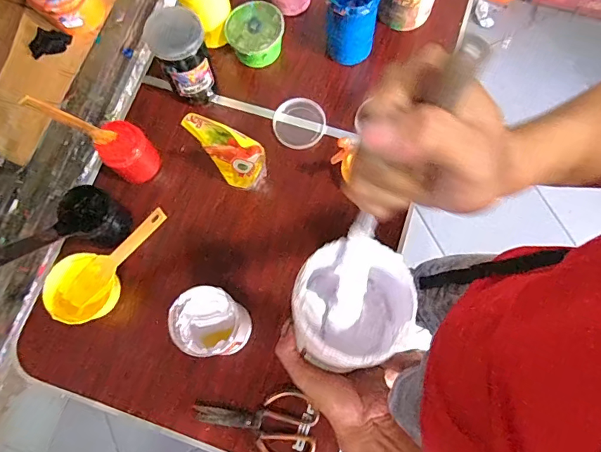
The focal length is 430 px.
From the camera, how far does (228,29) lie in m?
0.838

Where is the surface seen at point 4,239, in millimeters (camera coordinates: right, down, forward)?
(-986, 47, 1443)

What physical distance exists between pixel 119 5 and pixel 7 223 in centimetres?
90.7

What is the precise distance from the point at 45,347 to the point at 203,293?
12.67 inches

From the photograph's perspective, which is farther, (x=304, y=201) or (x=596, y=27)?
(x=596, y=27)

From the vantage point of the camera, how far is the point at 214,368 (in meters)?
0.733

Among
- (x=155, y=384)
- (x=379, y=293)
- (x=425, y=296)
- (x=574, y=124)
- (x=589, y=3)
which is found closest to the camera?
(x=574, y=124)

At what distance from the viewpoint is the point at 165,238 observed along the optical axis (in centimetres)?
81.9

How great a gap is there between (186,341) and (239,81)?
0.529 metres

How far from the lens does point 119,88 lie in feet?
5.066

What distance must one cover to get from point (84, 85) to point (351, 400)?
164.2 centimetres

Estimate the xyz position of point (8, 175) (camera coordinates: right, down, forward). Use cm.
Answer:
(-101.4, -17.2, 150.5)

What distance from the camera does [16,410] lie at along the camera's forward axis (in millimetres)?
1353

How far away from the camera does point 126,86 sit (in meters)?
1.584

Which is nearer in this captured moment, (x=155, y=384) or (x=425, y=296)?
(x=155, y=384)

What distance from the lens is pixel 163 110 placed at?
86.7cm

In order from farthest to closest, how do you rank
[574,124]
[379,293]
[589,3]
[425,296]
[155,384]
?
1. [589,3]
2. [425,296]
3. [155,384]
4. [379,293]
5. [574,124]

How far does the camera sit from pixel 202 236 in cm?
81.0

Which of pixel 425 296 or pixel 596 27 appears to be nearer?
pixel 425 296

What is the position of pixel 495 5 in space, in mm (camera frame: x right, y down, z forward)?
(750, -844, 1675)

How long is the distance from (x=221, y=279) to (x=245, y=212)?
133mm

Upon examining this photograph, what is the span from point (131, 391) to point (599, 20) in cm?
202.5

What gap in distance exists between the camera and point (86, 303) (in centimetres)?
71.8
